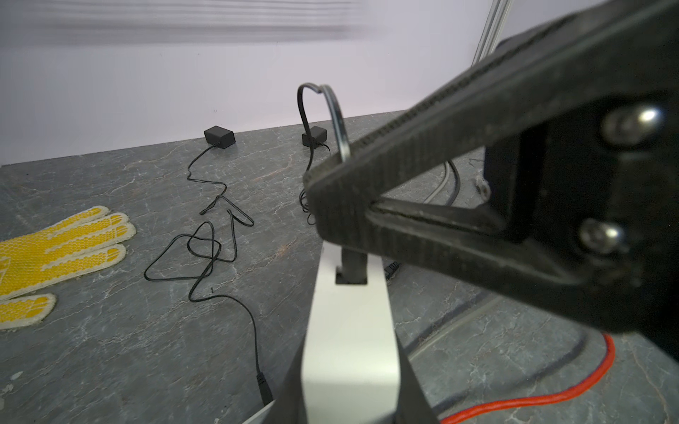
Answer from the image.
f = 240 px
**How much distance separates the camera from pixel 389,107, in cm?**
73.7

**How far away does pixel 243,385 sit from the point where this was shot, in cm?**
21.9

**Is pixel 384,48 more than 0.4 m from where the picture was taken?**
yep

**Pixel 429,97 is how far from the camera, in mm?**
62

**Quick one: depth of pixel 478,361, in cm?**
24.5

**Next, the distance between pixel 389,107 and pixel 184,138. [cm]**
55.9

